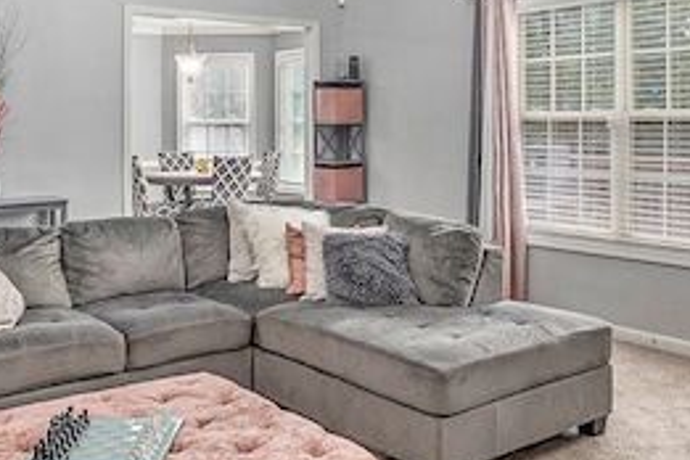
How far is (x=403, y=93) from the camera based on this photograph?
656 centimetres

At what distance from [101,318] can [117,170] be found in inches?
98.1

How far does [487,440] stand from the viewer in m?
3.15

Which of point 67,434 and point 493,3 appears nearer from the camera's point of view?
point 67,434

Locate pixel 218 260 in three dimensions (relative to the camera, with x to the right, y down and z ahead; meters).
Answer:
(-0.64, 0.14, 4.44)

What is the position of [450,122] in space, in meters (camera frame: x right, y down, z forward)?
(0.77, -0.79, 6.17)

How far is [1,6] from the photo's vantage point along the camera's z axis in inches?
215

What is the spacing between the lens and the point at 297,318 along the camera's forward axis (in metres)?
3.72

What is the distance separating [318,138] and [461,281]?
322 centimetres

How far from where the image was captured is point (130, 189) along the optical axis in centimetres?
634

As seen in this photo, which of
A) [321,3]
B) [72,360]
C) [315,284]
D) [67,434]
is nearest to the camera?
[67,434]

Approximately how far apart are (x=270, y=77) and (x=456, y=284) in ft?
20.7

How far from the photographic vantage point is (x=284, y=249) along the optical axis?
4274 millimetres

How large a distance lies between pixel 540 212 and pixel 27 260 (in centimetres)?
323

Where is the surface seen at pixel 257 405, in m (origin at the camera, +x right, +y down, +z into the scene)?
(-0.26, 0.52, 2.71)

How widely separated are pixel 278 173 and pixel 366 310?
5.78 m

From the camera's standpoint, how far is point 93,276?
4.08 metres

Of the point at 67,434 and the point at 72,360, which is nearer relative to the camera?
the point at 67,434

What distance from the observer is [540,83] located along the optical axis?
5.59 meters

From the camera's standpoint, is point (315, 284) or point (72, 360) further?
point (315, 284)

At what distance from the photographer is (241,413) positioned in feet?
8.66

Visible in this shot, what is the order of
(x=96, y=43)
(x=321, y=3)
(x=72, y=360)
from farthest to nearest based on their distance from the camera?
1. (x=321, y=3)
2. (x=96, y=43)
3. (x=72, y=360)

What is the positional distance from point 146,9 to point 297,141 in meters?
3.63
